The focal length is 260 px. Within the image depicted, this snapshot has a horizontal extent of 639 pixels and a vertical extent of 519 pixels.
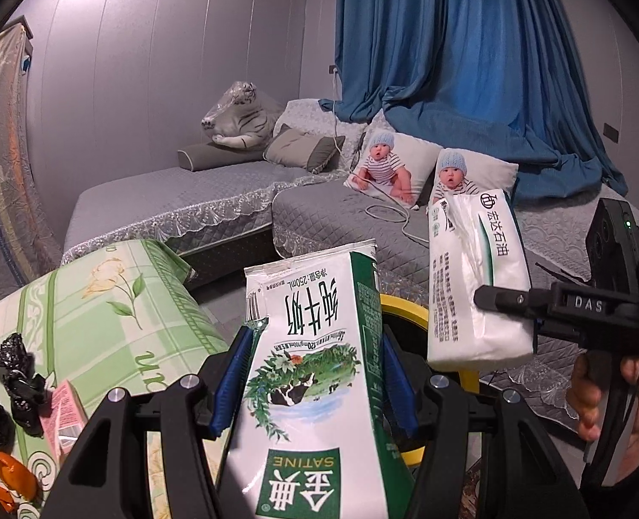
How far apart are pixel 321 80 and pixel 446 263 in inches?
91.30

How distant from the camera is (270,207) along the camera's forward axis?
1165 mm

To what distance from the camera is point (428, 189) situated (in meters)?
1.174

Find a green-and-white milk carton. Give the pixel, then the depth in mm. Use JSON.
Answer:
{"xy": [316, 370], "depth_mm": 94}

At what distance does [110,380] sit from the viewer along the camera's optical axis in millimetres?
190

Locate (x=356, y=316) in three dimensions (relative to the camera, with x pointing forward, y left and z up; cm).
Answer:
(10.5, -1.5, -2.4)

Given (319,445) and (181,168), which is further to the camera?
(181,168)

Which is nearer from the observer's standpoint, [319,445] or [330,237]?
[319,445]

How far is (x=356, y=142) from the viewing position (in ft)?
4.827

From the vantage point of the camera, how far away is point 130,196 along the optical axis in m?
1.045

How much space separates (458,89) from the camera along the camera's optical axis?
115.5 cm

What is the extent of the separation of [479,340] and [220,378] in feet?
0.542

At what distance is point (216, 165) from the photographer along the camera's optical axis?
61.60 inches

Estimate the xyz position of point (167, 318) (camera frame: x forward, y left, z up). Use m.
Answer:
(0.286, 0.193, -0.075)

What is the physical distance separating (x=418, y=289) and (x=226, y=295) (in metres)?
0.860

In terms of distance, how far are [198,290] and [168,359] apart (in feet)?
3.418

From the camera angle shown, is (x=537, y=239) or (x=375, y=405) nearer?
(x=375, y=405)

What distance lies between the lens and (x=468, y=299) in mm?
170

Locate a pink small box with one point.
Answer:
[63,412]
